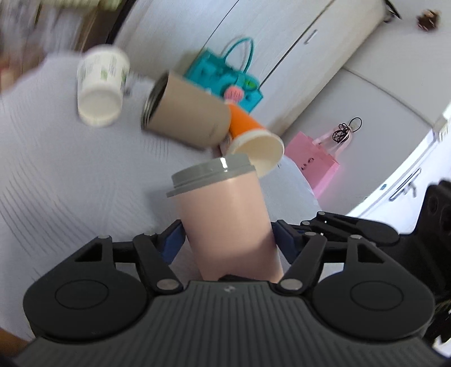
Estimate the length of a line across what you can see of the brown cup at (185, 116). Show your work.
Real size ~ 6.6 cm
Edge pixels: (178, 140), (196, 87)
Size in the image = sqrt((196 - 178)**2 + (140 - 87)**2) = 56 px
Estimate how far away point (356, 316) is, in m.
0.040
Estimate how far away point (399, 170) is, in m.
0.632
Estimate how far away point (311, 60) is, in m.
0.890
